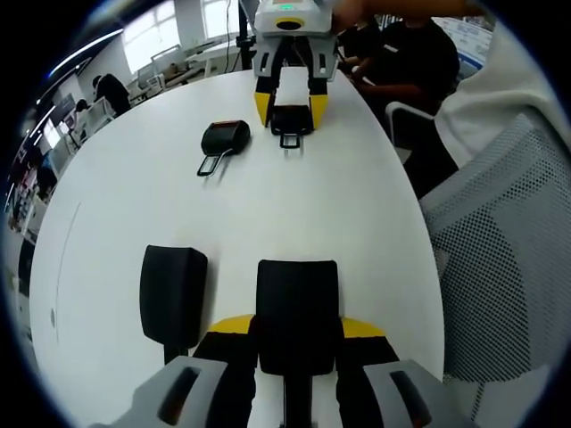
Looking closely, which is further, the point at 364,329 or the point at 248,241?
the point at 248,241

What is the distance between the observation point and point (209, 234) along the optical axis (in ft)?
0.488

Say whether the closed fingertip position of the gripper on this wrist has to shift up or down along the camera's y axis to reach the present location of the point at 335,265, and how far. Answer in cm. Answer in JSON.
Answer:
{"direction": "up", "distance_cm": 3.6}

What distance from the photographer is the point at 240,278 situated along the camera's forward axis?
13.2 centimetres

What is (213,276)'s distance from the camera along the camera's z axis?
13.2 cm

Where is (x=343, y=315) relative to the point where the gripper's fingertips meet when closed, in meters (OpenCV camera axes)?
(0.032, 0.004, 0.004)

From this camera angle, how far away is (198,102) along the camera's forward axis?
280mm

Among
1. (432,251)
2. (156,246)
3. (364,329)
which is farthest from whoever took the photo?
(432,251)

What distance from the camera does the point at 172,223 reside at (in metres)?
0.154

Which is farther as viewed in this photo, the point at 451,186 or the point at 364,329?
the point at 451,186

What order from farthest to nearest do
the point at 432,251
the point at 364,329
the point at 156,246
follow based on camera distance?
the point at 432,251 > the point at 156,246 > the point at 364,329

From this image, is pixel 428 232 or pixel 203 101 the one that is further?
pixel 203 101

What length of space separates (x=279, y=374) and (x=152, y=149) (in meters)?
0.322

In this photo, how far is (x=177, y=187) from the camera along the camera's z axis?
17.4 cm

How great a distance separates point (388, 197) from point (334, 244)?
0.078m

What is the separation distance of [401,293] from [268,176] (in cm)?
15.9

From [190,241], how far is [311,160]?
14.1cm

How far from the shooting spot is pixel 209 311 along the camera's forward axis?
4.70 inches

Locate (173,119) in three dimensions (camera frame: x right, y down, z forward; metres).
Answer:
(-0.223, -0.201, 0.257)

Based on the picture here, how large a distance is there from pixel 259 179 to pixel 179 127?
200 millimetres

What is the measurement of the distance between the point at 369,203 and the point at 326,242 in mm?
58

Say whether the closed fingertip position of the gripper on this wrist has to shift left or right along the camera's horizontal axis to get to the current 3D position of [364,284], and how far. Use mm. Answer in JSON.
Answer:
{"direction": "right", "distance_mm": 50}

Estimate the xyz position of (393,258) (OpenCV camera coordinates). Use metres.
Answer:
(0.082, 0.026, 0.139)

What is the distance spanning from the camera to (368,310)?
120mm

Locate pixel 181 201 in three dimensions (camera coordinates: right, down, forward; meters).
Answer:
(-0.112, -0.025, 0.165)

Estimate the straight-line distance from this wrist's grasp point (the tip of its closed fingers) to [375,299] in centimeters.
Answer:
5.8

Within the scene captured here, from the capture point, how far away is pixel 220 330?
8.0 centimetres
